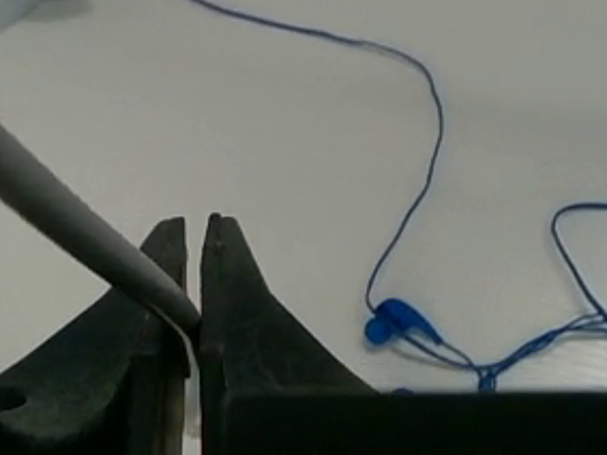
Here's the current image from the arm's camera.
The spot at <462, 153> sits 41.3 centimetres from the camera.
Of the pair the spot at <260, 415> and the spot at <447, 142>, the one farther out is the spot at <447, 142>.
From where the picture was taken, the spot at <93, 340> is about 9.2 centimetres away.
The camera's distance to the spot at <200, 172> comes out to 44.6 centimetres.
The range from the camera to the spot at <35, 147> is 48.0 centimetres.
